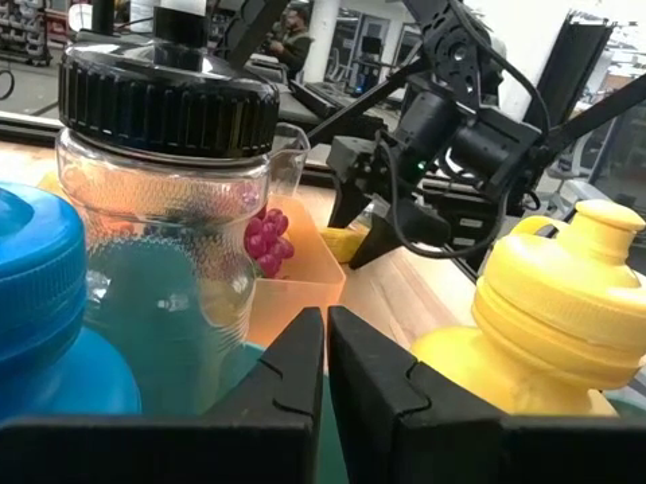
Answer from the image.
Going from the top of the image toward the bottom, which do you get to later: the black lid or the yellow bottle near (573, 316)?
The yellow bottle
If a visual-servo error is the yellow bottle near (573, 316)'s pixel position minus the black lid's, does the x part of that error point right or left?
Right
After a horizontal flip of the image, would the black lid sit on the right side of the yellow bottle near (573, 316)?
Yes
